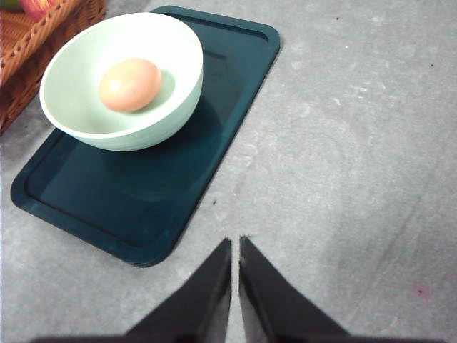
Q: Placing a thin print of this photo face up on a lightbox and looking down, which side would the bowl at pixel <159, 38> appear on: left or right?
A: left
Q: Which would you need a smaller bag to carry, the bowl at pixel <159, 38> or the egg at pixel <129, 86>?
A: the egg
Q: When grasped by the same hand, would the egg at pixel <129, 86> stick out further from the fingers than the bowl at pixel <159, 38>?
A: no
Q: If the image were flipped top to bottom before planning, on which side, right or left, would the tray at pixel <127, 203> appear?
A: left
